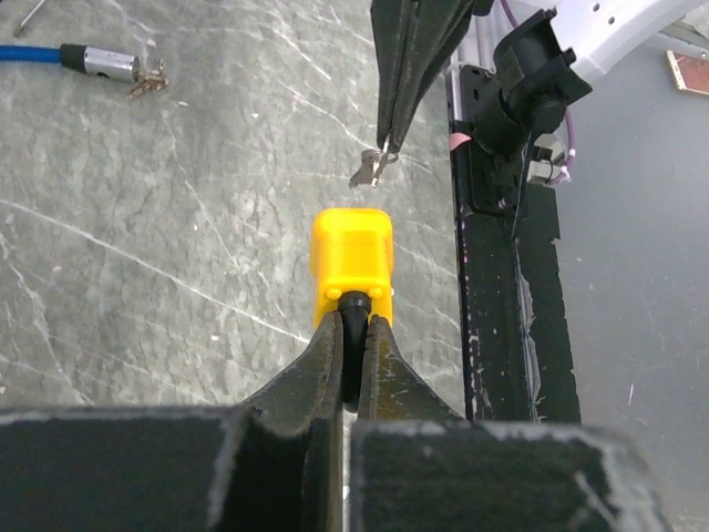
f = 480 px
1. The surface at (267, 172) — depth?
About 18.2 in.
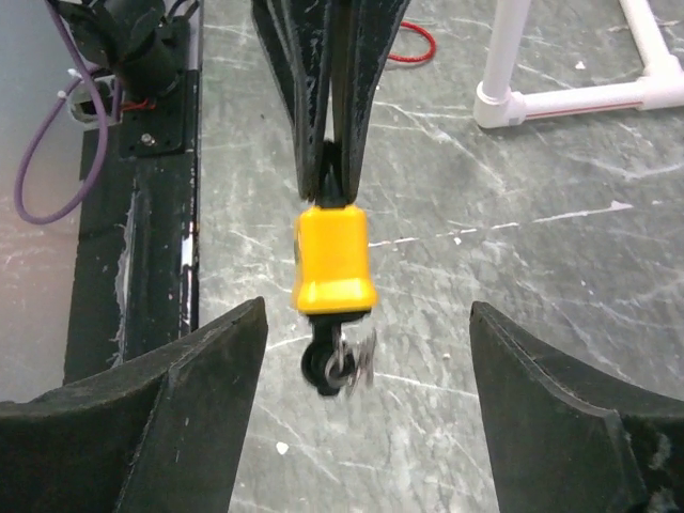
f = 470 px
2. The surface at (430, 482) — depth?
About 14.6 in.
